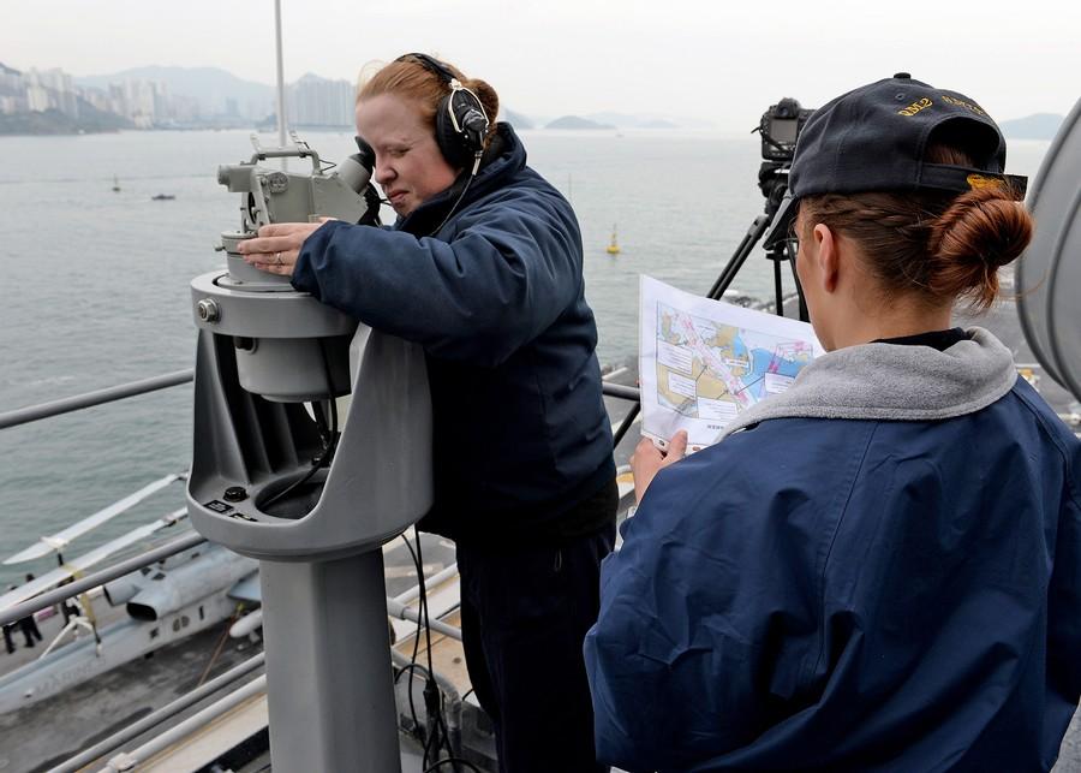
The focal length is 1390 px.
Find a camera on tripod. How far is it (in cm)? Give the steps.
Position in the image: (778, 147)
Edge pixels: (768, 212), (788, 96)
Size in pixels = sqrt((788 - 768)^2 + (212 - 96)^2) = 118 px
Physical size: about 26.7 cm
Depth = focal length * physical size / size in pixels = 1390 * 26.7 / 118 = 314.5 cm
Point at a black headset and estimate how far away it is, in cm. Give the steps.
Position in the image: (457, 117)
Edge pixels: (426, 54), (476, 172)
Size in pixels = sqrt((476 - 426)^2 + (172 - 54)^2) = 128 px
Physical size: about 20.3 cm
Depth = focal length * physical size / size in pixels = 1390 * 20.3 / 128 = 220.4 cm
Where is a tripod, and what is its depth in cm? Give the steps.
Position in the image: (733, 267)
Edge pixels: (613, 445), (786, 166)
Size in pixels = sqrt((786 - 613)^2 + (445 - 166)^2) = 328 px
Physical size: about 73.2 cm
Depth = focal length * physical size / size in pixels = 1390 * 73.2 / 328 = 310.2 cm
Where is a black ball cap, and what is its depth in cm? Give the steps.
Position in the image: (891, 147)
Edge pixels: (793, 161), (997, 130)
Size in pixels = sqrt((997 - 793)^2 + (161 - 130)^2) = 206 px
Physical size: about 23.6 cm
Depth = focal length * physical size / size in pixels = 1390 * 23.6 / 206 = 159.2 cm
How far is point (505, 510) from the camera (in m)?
2.293
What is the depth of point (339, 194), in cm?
217.4
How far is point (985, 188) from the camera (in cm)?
156.3
